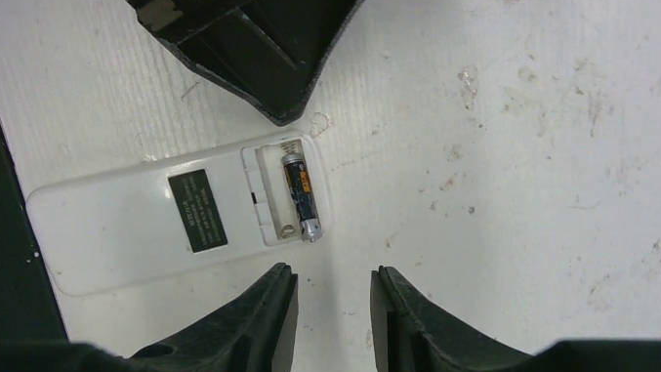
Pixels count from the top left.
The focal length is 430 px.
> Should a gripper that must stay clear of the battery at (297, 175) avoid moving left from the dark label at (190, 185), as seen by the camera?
no
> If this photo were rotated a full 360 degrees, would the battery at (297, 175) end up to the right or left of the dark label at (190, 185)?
right
